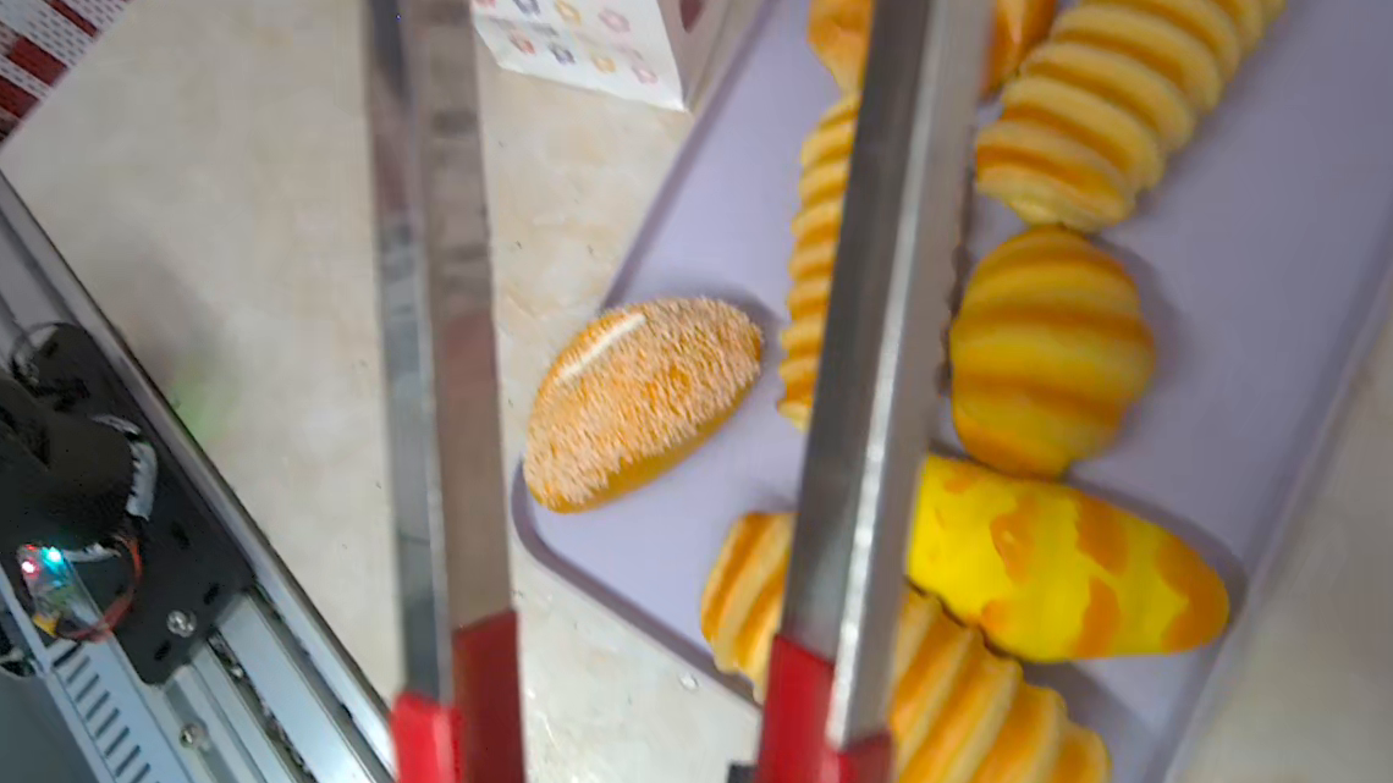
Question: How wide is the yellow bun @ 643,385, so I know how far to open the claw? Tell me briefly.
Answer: It measures about 6 centimetres.

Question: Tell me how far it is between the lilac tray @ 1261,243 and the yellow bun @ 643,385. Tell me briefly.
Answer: Around 25 centimetres.

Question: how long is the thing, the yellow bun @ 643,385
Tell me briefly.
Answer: Best guess, 11 centimetres.

